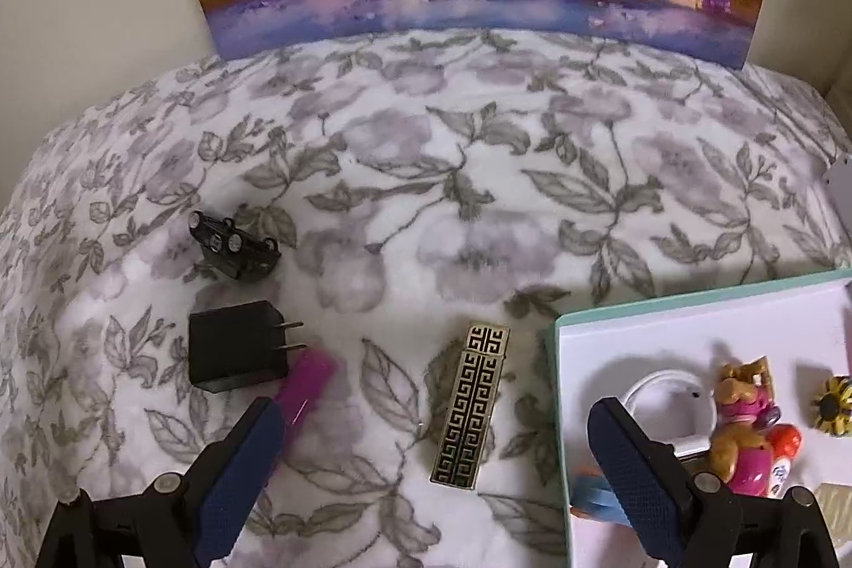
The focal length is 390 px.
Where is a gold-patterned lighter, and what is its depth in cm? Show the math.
Pixel: (475, 388)
Opposite edges: (451, 400), (492, 410)
Apparent size = √((492 − 451)² + (410 − 400)²) = 42 px
Physical size ≈ 1.9 cm
Distance from the camera = focal length × physical size ÷ apparent size = 390 × 1.9 ÷ 42 = 17.6 cm
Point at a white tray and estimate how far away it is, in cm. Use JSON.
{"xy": [638, 337], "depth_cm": 18.7}
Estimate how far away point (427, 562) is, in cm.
15.7
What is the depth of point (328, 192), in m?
0.240
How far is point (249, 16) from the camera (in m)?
0.298
